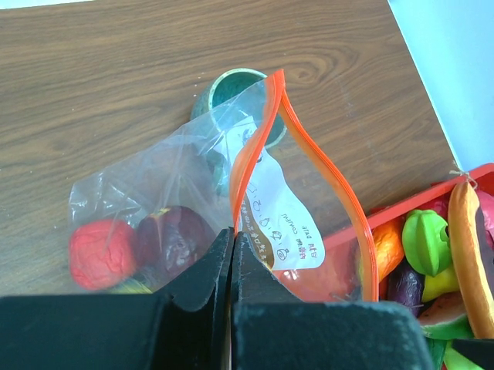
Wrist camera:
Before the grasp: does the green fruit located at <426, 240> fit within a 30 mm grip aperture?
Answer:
Nope
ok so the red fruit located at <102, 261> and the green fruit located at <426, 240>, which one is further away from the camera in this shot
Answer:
The green fruit is more distant.
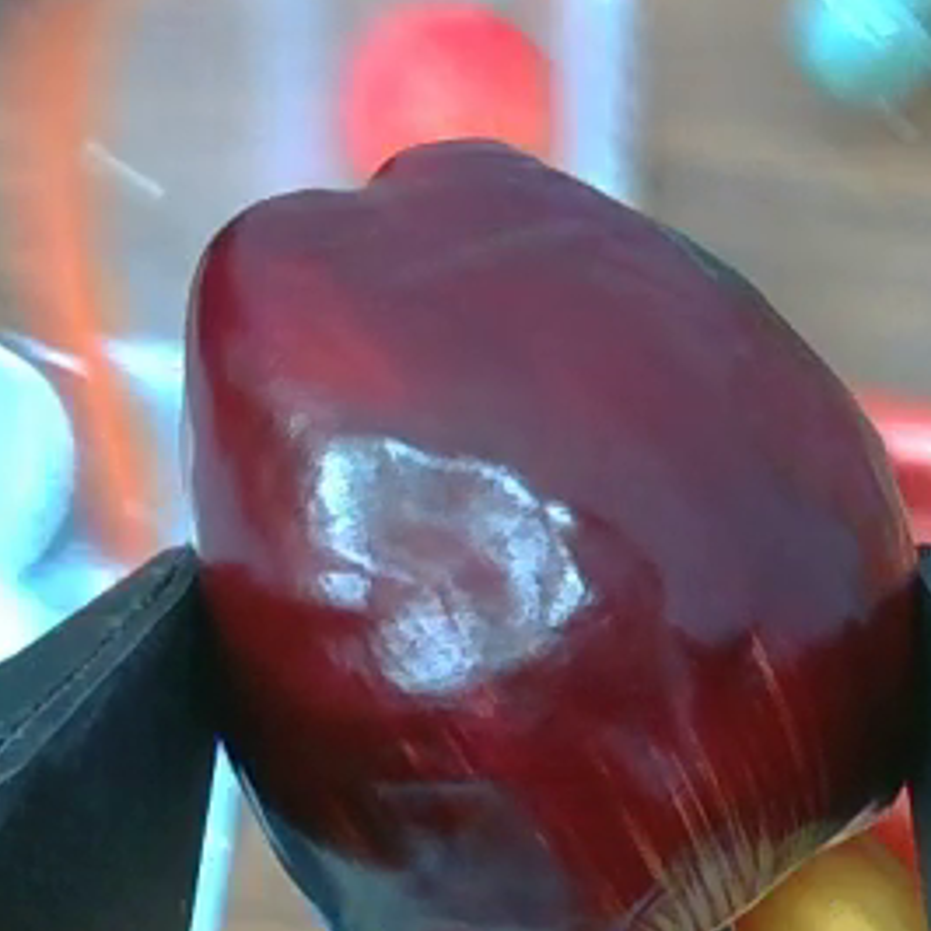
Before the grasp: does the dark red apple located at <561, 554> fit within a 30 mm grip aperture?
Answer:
Nope
